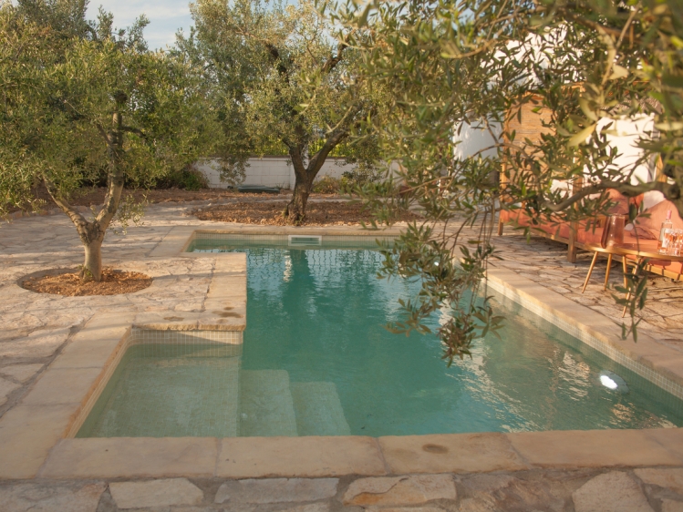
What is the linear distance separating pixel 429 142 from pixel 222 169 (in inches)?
454

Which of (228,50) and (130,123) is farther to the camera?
(228,50)

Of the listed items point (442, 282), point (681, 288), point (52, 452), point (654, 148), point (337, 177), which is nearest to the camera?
point (654, 148)

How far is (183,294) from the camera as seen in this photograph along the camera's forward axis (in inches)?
268

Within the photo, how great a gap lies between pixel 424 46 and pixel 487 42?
0.79 feet

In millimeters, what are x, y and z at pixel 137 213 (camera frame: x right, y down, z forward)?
(-2366, -491, 6986)

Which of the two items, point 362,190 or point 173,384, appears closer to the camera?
point 362,190

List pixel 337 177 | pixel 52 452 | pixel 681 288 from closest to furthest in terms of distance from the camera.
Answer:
pixel 52 452 < pixel 681 288 < pixel 337 177

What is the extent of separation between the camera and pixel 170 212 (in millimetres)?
14503

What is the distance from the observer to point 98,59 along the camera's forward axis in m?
5.87

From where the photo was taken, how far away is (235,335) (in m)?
5.71

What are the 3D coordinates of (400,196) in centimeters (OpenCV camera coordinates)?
(26, -26, 267)

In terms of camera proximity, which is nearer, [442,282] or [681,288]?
[442,282]

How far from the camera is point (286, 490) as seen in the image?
2.95 m

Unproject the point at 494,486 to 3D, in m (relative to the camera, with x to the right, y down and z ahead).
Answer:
(0.77, 1.16, 3.04)

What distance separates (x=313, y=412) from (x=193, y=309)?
2.05m

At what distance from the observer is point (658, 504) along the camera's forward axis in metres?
2.89

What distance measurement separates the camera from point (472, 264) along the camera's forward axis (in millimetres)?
2597

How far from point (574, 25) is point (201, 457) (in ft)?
9.01

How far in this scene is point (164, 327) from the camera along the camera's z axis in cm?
558

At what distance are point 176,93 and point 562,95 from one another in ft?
15.8

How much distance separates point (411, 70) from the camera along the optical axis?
228cm

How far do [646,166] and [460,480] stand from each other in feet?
26.1
